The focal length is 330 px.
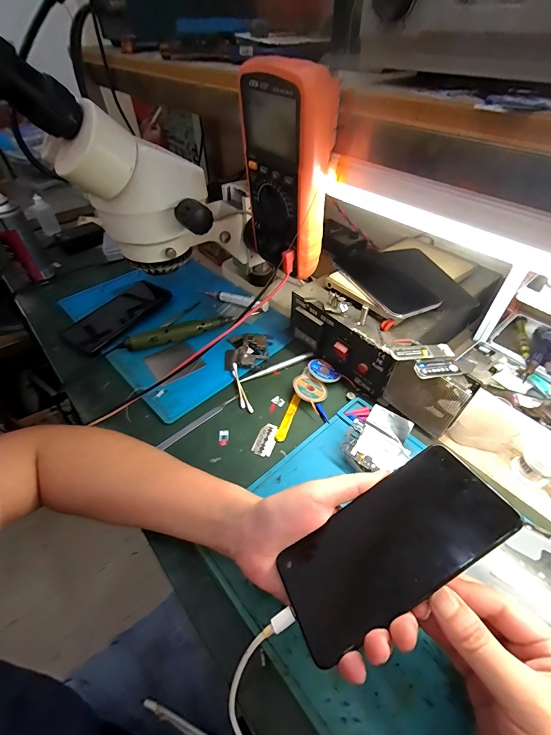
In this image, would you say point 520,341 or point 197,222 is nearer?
point 197,222

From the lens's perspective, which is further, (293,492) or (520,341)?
(520,341)

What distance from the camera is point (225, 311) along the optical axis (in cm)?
54.4

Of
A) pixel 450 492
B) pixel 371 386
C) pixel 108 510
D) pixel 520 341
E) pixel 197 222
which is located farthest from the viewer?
pixel 520 341

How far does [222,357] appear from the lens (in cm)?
47.0

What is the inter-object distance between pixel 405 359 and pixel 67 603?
1118 mm

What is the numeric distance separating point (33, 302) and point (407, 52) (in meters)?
0.624

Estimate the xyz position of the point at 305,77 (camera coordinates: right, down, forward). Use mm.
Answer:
(21, -206, 233)

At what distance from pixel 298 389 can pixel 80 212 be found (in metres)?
0.679

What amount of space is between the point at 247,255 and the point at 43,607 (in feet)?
3.522

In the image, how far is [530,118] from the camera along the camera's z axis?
191mm

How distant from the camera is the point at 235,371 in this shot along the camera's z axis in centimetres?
44.3

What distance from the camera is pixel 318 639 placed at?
20.9 cm

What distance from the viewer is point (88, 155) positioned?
0.905ft

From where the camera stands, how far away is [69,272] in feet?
2.024

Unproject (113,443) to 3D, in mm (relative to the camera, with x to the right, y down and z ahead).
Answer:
(-154, 72, 313)

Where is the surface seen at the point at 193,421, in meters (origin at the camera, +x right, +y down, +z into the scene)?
(-0.099, 0.066, 0.398)

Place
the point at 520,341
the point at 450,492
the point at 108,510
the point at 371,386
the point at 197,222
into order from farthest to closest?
the point at 520,341 → the point at 371,386 → the point at 197,222 → the point at 108,510 → the point at 450,492

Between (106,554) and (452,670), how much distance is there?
3.295ft

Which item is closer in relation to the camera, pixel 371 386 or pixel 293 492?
pixel 293 492

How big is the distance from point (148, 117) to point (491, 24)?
1675 millimetres

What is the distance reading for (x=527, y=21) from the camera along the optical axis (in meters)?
0.185

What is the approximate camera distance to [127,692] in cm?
40.2
